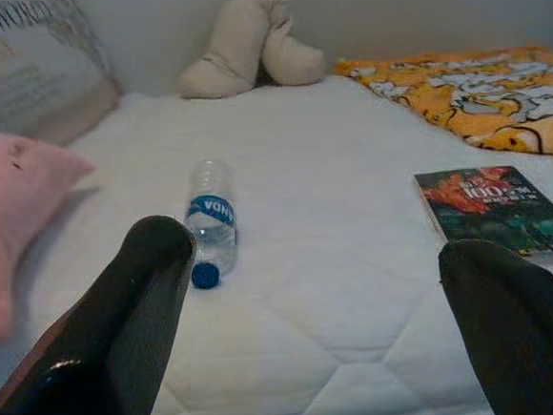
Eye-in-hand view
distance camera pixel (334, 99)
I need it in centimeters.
It's roughly 105.3 cm from the lens.

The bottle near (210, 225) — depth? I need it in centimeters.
About 45.2 cm from the camera.

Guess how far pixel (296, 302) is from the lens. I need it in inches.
Roughly 15.0 in from the viewpoint.

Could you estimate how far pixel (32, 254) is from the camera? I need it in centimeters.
49.6 cm, roughly.

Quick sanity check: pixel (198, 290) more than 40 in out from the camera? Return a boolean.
false

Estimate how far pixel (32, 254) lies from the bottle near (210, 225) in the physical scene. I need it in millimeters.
roughly 238 mm

